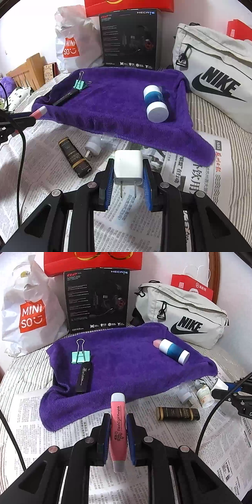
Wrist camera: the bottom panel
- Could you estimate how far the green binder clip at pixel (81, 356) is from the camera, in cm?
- 24.4 cm.
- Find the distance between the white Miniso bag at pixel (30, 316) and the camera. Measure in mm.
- 206 mm.
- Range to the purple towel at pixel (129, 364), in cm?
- 25.3 cm.
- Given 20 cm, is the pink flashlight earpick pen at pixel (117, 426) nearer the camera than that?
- Yes.
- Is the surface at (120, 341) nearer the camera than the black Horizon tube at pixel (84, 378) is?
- No.
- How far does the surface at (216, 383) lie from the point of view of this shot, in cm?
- 17.3 cm.
